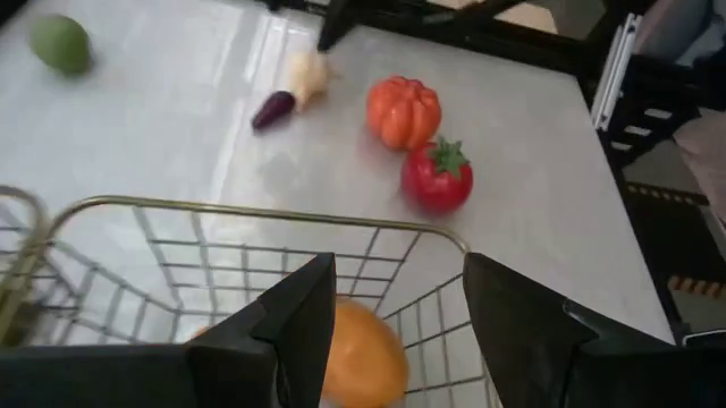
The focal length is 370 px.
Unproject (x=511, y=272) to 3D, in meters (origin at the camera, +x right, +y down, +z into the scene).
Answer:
(0.035, 0.016, 0.089)

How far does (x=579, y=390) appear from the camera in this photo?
0.057 meters

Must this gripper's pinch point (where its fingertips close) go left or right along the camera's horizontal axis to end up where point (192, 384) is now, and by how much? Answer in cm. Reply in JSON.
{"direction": "left", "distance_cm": 2.7}

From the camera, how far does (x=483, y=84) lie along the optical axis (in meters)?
0.514

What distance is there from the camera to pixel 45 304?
26.7 cm

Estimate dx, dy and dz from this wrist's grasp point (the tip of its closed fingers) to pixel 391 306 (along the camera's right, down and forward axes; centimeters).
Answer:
(1.2, 6.7, 21.2)

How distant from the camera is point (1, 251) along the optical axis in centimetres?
27.6

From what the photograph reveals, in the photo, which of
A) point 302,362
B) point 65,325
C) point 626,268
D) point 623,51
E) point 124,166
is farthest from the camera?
point 623,51

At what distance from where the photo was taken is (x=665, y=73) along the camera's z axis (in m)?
0.589

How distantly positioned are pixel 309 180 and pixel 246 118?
102 mm

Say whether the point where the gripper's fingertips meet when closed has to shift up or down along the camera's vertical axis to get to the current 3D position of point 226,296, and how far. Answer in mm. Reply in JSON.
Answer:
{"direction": "down", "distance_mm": 52}

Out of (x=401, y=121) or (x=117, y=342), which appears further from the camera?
(x=401, y=121)

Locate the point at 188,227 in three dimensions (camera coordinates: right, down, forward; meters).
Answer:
(-0.155, 0.017, 0.319)

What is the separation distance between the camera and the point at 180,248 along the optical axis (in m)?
0.308

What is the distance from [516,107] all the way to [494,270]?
47.6 centimetres

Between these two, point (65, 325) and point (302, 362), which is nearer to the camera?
point (302, 362)

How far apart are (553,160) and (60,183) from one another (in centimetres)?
52.5

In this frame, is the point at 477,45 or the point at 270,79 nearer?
the point at 270,79

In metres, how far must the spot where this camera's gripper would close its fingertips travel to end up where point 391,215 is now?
0.260

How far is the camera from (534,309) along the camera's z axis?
7.0 cm

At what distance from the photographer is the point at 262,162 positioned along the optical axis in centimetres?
37.0

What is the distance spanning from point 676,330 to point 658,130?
431 mm

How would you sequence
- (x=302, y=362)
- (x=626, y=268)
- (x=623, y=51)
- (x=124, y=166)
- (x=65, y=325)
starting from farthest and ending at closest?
1. (x=623, y=51)
2. (x=626, y=268)
3. (x=124, y=166)
4. (x=65, y=325)
5. (x=302, y=362)

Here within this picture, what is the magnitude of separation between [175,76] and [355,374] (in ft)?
1.208

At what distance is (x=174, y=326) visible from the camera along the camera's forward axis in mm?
276

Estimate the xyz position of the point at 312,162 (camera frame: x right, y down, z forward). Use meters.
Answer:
(-0.056, -0.047, 0.383)

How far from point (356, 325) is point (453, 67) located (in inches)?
16.29
